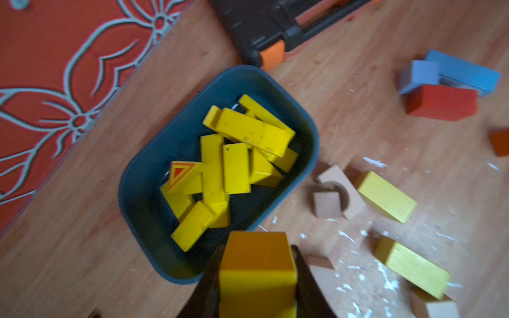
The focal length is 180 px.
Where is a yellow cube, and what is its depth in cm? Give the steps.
Position in the image: (257, 268)
Edge pixels: (218, 274), (297, 274)
Apparent size = 297 - 218 = 79 px
True size ≈ 3.0 cm
Depth = focal length · true size / apparent size = 180 · 3.0 / 79 = 6.8 cm
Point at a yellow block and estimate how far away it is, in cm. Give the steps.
Position in the image: (419, 270)
Edge pixels: (405, 278), (419, 255)
Apparent size = √((419 - 405)² + (278 - 255)²) = 27 px
True size ≈ 2.9 cm
Depth = focal length · true size / apparent size = 180 · 2.9 / 27 = 19.3 cm
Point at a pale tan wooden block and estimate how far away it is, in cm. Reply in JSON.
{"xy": [428, 307], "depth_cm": 19.0}
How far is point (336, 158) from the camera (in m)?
0.26
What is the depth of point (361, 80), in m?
0.27
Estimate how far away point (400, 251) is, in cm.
20.1
